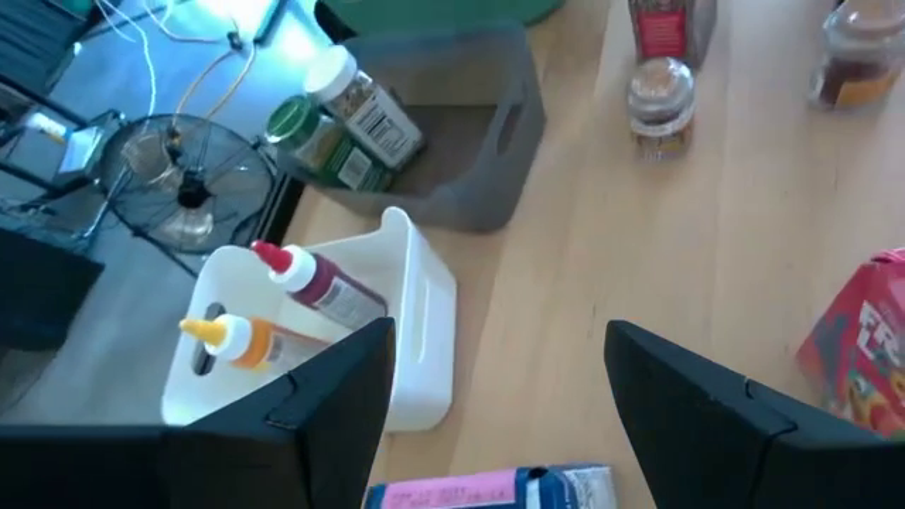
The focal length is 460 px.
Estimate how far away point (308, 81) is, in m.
0.35
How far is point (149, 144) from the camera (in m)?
1.47
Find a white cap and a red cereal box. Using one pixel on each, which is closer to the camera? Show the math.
White cap: at (331, 65), depth ≈ 34.2 cm
Red cereal box: at (850, 355), depth ≈ 16.9 cm
Depths: 16.9 < 34.2
Closer: red cereal box
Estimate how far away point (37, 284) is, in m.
2.14
